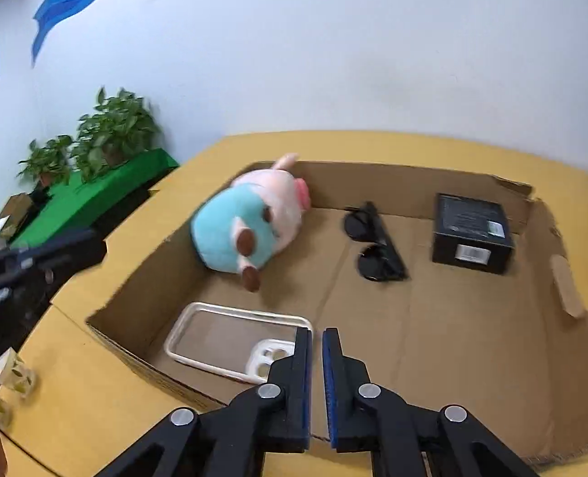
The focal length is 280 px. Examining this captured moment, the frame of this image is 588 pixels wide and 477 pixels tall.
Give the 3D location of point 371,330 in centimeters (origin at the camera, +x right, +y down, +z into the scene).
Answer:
(7.6, 9.0, 25.5)

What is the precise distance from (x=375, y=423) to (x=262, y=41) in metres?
0.862

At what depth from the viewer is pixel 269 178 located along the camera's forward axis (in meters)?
0.340

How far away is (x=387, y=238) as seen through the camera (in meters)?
0.330

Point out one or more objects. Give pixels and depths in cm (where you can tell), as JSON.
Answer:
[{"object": "black box", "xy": [473, 233], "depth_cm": 27.2}, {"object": "white phone case", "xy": [234, 340], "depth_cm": 26.9}, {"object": "blue-and-pink pig plush", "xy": [248, 226], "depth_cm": 28.9}, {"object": "shallow cardboard box", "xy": [557, 376]}]

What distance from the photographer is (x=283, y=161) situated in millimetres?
385

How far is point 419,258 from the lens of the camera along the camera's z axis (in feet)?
1.056

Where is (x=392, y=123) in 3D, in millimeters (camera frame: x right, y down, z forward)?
(270, -327, 696)

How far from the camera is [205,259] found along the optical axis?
310 mm

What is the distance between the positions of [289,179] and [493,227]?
26.5 centimetres

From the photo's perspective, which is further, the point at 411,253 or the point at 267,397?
the point at 411,253

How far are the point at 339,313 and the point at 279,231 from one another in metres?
0.121

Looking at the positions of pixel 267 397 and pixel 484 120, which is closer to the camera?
pixel 267 397

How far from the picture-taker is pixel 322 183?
417mm

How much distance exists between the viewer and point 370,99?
67.2 centimetres

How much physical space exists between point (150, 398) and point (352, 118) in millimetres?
781

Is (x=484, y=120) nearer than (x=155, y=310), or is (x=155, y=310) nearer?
(x=155, y=310)

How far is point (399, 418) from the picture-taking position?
6.0cm
